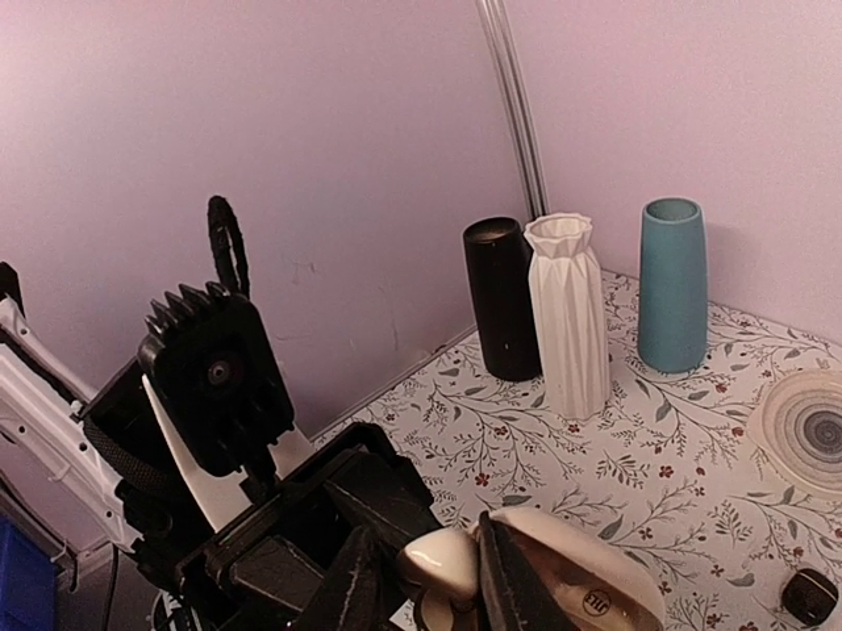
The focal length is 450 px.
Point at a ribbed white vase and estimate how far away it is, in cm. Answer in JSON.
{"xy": [566, 276], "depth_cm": 41.7}
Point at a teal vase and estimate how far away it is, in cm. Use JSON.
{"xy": [674, 259], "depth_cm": 44.0}
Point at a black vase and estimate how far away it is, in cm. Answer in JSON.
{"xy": [497, 253], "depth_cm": 51.0}
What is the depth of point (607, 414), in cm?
50.8
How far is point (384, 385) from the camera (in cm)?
76.2
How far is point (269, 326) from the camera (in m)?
0.617
